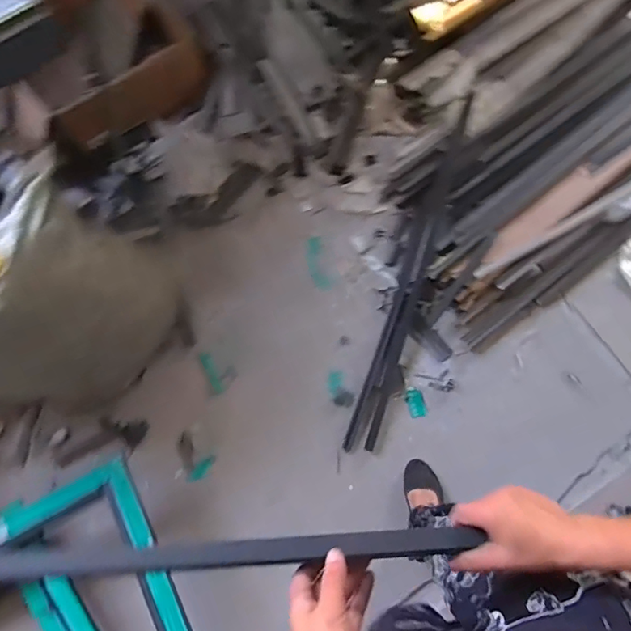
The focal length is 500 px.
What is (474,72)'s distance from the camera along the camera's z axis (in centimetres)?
173.5

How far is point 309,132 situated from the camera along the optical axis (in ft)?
5.79

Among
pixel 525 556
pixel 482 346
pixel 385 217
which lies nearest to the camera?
pixel 525 556

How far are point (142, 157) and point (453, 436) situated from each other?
131.2cm

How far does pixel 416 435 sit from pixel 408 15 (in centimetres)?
139.3

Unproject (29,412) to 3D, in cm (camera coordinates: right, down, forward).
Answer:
(-83.4, 29.1, 158.6)

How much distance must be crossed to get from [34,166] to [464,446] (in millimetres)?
1235

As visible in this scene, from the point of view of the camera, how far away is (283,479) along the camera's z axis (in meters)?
1.45

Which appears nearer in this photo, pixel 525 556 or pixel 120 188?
pixel 525 556

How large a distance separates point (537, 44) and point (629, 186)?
0.66 metres

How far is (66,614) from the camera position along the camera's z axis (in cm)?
129.3

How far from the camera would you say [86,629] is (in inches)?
50.45

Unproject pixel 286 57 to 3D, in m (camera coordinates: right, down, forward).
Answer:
(-0.083, -0.847, 1.690)

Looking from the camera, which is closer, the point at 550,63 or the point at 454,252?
the point at 454,252

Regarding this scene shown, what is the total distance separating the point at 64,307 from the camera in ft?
3.96

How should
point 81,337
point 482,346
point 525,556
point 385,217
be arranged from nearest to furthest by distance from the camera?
1. point 525,556
2. point 81,337
3. point 482,346
4. point 385,217

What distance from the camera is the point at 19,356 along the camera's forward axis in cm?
126.0

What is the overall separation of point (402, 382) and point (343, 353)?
0.640 ft

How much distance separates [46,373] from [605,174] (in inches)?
68.26

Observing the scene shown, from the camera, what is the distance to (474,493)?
1323 mm

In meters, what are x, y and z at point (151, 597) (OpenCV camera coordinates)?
(-0.365, 0.645, 1.173)

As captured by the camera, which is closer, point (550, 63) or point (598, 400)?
point (598, 400)

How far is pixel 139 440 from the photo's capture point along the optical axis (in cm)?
150.6
